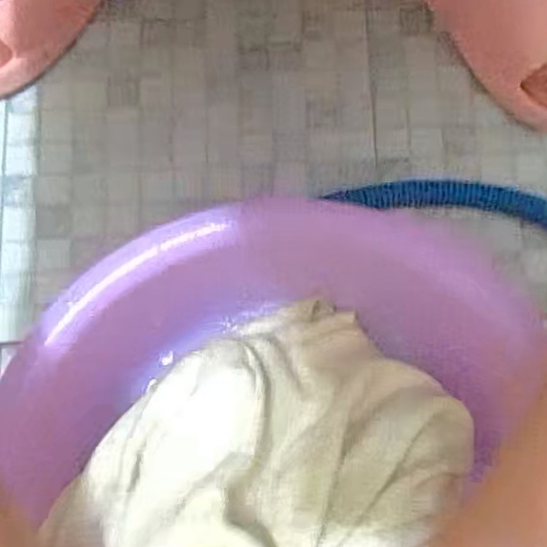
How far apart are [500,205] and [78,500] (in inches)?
14.76

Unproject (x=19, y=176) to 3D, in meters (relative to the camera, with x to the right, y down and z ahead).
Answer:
(-0.202, -0.076, 0.536)

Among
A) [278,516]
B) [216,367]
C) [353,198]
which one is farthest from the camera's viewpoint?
[353,198]

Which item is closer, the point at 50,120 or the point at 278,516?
the point at 278,516

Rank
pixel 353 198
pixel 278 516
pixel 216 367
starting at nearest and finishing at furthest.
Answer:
1. pixel 278 516
2. pixel 216 367
3. pixel 353 198

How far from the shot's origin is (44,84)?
557mm

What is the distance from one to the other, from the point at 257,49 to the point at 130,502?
1.241 feet

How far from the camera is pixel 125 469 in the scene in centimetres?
36.5

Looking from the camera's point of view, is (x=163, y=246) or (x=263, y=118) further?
(x=263, y=118)

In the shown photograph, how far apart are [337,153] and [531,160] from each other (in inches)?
6.18

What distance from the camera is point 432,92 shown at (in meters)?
0.539

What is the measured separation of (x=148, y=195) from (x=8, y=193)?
0.112 m

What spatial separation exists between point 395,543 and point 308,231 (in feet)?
0.809

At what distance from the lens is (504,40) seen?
53.5 cm

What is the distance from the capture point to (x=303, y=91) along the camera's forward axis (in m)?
0.539

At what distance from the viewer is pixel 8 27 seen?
534 millimetres

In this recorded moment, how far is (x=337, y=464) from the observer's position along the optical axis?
35.3 centimetres

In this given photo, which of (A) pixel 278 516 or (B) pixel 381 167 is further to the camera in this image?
(B) pixel 381 167

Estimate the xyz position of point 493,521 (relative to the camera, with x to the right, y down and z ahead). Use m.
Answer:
(0.092, 0.104, 0.257)

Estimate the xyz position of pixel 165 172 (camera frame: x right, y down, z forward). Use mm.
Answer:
(-86, -80, 531)

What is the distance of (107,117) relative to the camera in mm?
545

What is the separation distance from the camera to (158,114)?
1.786ft

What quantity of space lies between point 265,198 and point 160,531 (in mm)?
266
